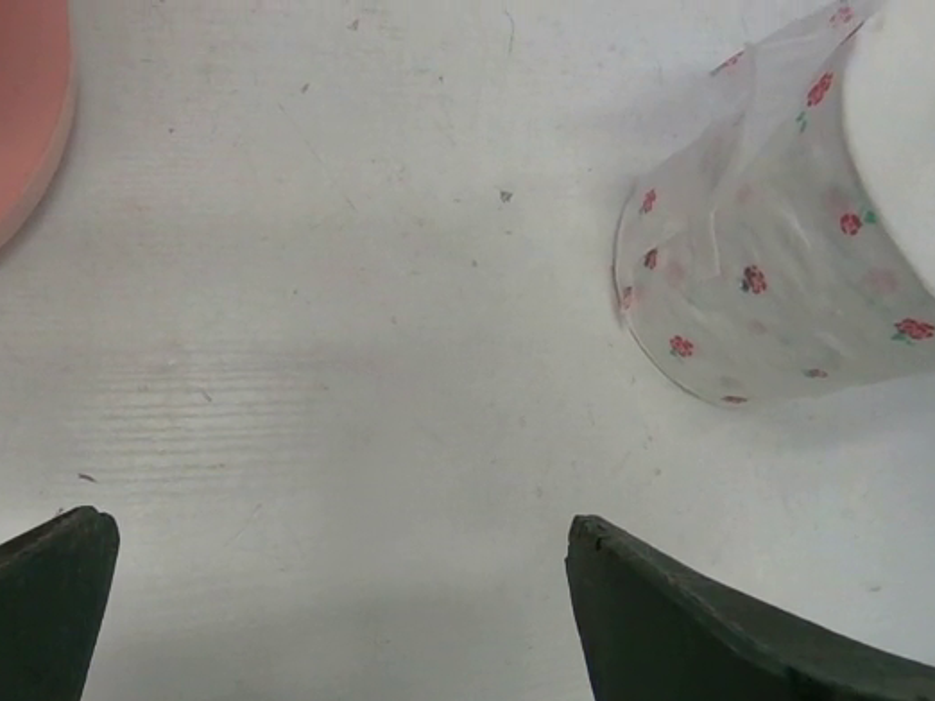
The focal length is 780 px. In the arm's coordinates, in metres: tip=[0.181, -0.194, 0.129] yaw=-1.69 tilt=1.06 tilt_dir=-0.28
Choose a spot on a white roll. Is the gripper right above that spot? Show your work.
White roll: at (876, 237)
Spot straight below the gripper: (255, 540)
Offset right in the image: about 0.146 m
Offset up in the image: about 0.079 m
Image right, in the arm's axes = (cos(yaw), sin(yaw)) = (cos(-1.69), sin(-1.69)) = (-0.119, -0.993)
Image up, in the arm's axes = (-sin(yaw), cos(yaw)) = (0.993, -0.119)
Move = offset right * image right + offset up * image up = 0.146 * (-0.119, -0.993) + 0.079 * (0.993, -0.119) = (0.061, -0.154) m
Goal = tip + move = (0.181, -0.194) + (0.061, -0.154) = (0.242, -0.348) m
Distance to move = sqrt(0.061^2 + (-0.154)^2) = 0.166 m
Lined up (within 0.02 m)? 0.166 >= 0.02, so no
